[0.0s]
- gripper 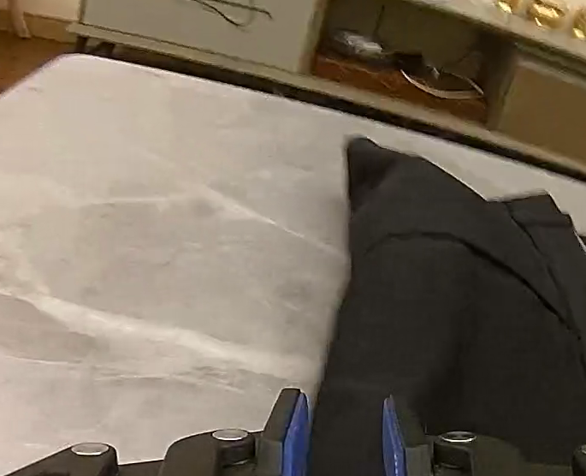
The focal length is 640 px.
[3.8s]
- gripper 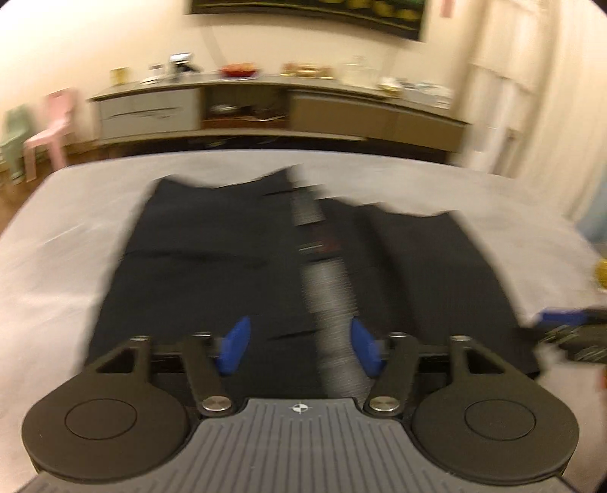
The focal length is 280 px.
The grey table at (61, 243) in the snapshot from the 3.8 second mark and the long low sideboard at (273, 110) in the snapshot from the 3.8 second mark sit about 1.50 metres from each other.
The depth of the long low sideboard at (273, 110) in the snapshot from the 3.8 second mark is 1.51 metres.
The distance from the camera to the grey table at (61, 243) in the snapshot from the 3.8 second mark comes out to 0.26 metres.
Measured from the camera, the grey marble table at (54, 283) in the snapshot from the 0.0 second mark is 0.28 metres away.
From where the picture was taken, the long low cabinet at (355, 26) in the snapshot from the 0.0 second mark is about 1.70 metres away.
